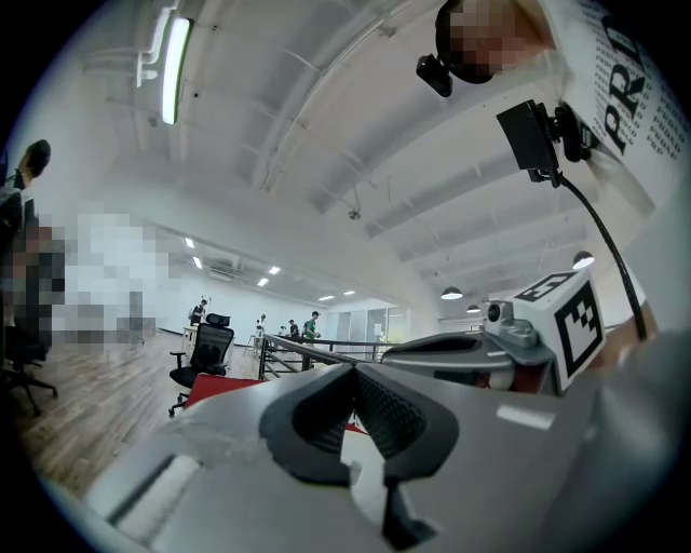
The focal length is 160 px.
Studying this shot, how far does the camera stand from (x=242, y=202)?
215.4 centimetres

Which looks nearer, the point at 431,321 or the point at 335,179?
the point at 335,179

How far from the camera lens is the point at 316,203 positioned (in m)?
2.97

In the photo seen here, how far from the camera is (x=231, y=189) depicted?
2045 millimetres

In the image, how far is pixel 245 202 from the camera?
218.8 cm

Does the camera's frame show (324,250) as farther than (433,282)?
No

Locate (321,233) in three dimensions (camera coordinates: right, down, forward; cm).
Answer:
(-51.4, -91.6, 304.4)

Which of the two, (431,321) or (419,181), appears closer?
(419,181)

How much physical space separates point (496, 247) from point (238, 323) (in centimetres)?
796.1

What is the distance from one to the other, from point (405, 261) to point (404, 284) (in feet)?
2.16

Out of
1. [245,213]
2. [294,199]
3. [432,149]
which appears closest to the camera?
[432,149]

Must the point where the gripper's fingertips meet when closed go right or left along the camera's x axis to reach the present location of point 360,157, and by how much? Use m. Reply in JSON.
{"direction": "right", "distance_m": 0.168}

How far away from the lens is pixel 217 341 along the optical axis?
149.7 cm

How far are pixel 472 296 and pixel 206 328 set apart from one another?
23.013 ft

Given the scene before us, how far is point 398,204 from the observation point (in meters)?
2.92

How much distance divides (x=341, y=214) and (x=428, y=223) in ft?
6.20

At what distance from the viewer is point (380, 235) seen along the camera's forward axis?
388.0 centimetres

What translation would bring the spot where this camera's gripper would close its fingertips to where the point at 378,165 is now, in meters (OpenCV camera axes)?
(0.416, -1.665, 1.863)

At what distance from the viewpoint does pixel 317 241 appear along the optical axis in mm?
2973

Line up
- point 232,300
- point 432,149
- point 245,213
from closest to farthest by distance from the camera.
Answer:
point 432,149, point 245,213, point 232,300

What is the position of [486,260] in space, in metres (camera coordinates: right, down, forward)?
(3.918, -0.581, 3.785)

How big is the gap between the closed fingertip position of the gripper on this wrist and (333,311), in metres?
5.78

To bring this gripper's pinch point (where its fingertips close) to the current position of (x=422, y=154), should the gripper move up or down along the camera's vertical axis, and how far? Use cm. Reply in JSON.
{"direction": "up", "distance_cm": 189.7}

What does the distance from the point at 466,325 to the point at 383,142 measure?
5.99 meters

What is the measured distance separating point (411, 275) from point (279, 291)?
14.771ft

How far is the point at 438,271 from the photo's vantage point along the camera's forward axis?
4227 mm

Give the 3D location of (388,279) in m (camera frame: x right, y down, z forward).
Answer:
(1.035, -0.053, 4.118)
